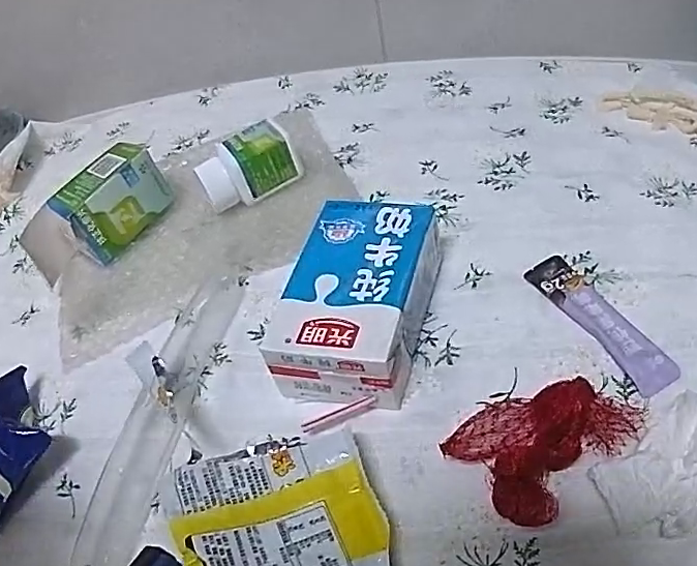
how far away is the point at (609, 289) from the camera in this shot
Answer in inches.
13.2 inches.

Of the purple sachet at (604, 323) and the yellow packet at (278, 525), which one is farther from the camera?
The purple sachet.

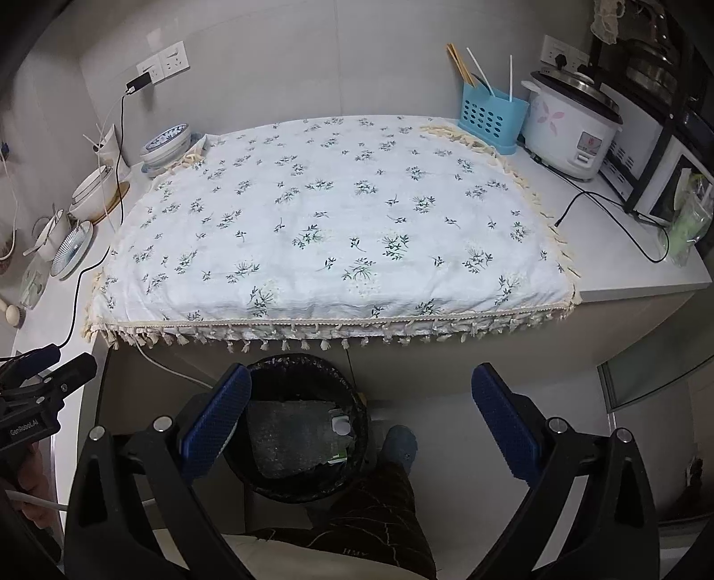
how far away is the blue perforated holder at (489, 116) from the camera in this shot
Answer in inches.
18.5 inches.

